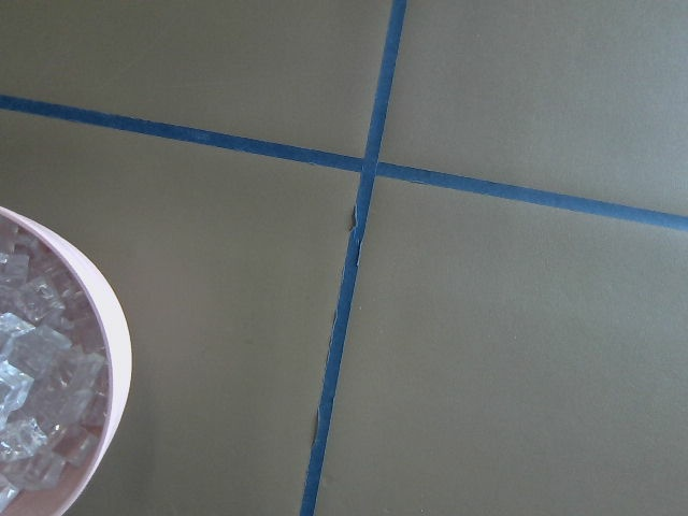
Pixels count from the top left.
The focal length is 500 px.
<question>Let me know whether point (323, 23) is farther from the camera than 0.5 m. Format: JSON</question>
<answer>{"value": false}</answer>
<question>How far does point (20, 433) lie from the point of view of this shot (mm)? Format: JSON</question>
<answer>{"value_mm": 296}</answer>
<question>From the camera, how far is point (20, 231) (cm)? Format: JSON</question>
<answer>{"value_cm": 30.6}</answer>
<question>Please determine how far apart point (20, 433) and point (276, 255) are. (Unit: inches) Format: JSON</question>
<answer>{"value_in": 7.5}</answer>
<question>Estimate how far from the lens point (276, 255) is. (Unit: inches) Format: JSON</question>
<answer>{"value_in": 14.1}</answer>
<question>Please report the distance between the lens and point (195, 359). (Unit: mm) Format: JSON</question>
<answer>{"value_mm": 360}</answer>
